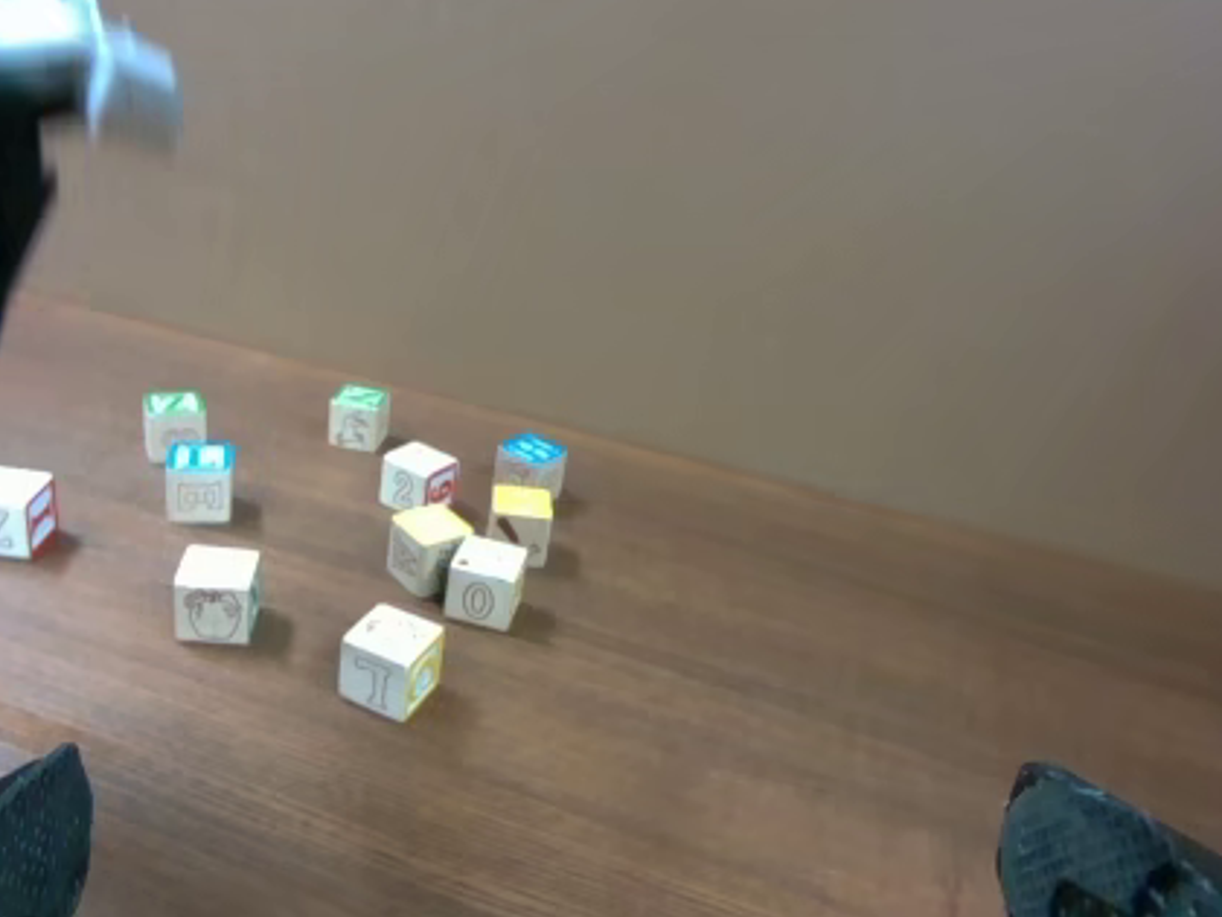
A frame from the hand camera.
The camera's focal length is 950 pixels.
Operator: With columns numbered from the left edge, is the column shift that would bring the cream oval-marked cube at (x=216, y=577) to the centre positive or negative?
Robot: positive
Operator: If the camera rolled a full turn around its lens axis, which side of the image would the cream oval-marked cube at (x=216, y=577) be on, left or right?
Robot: left
